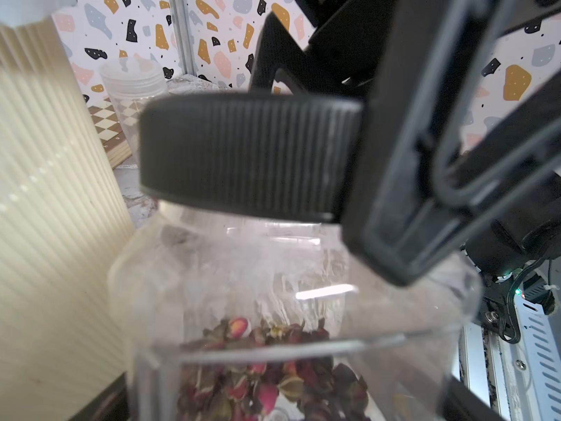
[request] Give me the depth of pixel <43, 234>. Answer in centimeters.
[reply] 10.1 cm
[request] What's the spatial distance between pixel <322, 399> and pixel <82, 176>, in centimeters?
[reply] 14.5 cm
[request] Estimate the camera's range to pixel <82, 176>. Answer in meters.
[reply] 0.125 m
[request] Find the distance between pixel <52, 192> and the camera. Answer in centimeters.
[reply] 10.6 cm
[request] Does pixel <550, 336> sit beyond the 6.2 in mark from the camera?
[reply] yes
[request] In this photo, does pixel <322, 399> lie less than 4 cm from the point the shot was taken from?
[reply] no
